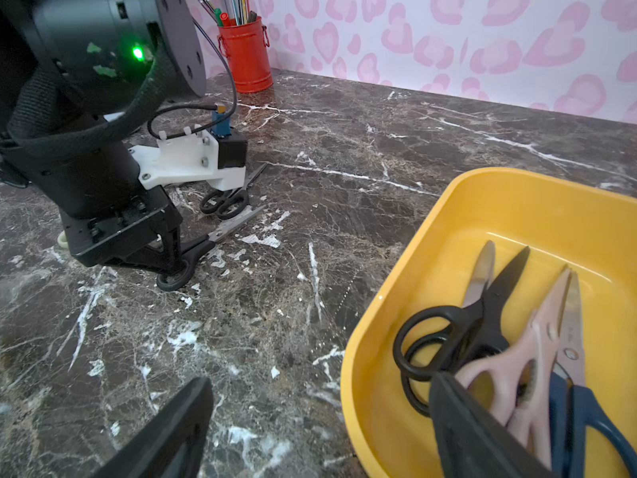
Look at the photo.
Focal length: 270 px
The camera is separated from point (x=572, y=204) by 8.5 in.
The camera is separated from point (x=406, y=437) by 6.5 in.
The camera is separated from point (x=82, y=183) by 6.6 in.
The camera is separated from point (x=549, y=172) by 12.9 in.
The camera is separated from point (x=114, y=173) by 7.0 in.
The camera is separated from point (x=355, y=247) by 10.9 in.
